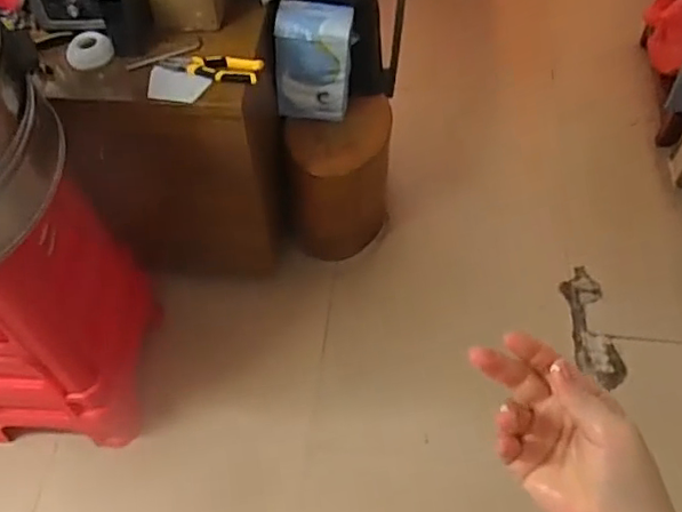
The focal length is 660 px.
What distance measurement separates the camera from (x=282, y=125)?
5.072 ft

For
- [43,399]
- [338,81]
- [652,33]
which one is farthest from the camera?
[652,33]

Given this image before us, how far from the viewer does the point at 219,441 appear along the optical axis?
5.089ft

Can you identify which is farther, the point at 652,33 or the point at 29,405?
the point at 652,33

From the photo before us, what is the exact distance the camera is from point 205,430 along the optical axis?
155.5 centimetres

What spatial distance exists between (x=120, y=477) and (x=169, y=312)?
1.324ft

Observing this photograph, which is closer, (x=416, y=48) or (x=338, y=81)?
(x=338, y=81)

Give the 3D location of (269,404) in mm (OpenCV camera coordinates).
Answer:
(-174, 358, 1577)

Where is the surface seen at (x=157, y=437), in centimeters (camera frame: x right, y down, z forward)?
(-43.9, 43.3, 153.2)

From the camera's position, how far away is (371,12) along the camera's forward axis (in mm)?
1486

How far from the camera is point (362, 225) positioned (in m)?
1.714

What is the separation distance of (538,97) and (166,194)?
117.1 centimetres

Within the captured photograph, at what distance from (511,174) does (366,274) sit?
52.4 centimetres

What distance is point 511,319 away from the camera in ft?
5.569

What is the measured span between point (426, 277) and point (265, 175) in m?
0.522

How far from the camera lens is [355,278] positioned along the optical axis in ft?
5.674

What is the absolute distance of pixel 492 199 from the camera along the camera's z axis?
1.888 metres

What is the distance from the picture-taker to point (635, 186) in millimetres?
1878

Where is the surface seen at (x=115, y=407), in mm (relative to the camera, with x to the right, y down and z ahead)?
(-489, 329, 1389)

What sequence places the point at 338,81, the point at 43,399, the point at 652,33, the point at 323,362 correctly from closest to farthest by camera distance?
the point at 43,399, the point at 338,81, the point at 323,362, the point at 652,33

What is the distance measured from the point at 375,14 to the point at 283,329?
2.471 feet

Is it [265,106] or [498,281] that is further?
[498,281]

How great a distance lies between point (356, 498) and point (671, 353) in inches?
32.68
